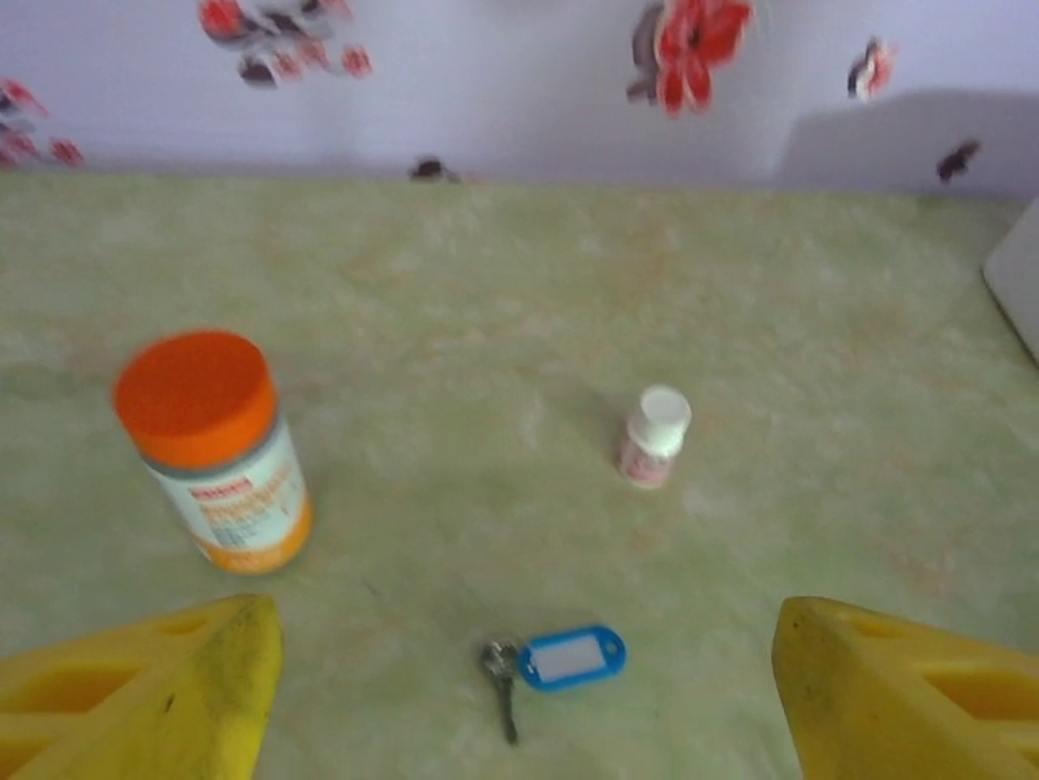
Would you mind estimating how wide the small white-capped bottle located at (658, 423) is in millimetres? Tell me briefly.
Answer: Best guess: 28 millimetres.
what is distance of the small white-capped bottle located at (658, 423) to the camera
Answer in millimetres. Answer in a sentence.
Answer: The small white-capped bottle located at (658, 423) sits about 308 millimetres away.
